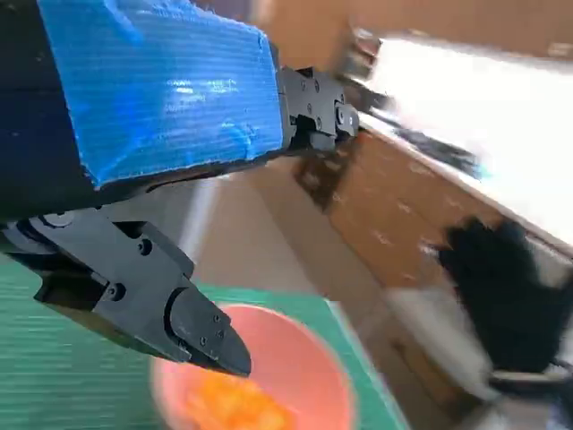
Which is nearer to us in this shot, the bowl near <269, 367> or the spot at pixel <291, 260>?
The bowl near <269, 367>
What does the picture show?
A black robotic gripper is over a pink bowl holding something orange, in a blurry indoor room.
What depth would a depth sensor at the camera report for the spot at pixel <338, 231>? Roughly is fine.
2.9 metres
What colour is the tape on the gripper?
The tape is blue.
camera to the spot at pixel <365, 40> distance pls
Roughly is fine.
3.0 metres
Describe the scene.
A black gripper with blue tape on it reaches in from the left, above a pink bowl with something orange inside. The bowl sits on a green surface. The background is blurry, with brown cabinet-like fronts, a bright white area and a black glove-like shape on the right.
Depth reading at the spot at pixel <323, 250>? Roughly is fine.
2.6 metres
